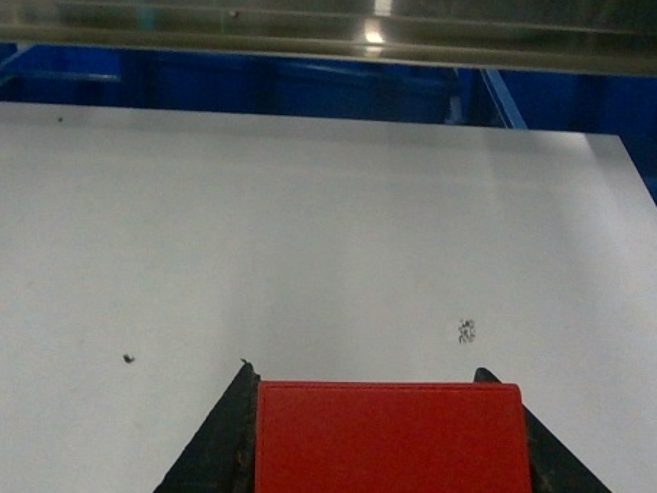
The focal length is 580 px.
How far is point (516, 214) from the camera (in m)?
0.448
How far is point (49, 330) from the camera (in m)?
0.359
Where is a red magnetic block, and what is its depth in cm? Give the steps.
Position in the image: (391, 483)
Edges: (255, 485), (529, 485)
Apparent size = 529 − 255 = 274 px
Physical size ≈ 3.5 cm
Depth = focal length × physical size ÷ apparent size = 580 × 3.5 ÷ 274 = 7.4 cm
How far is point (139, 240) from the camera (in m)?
0.418
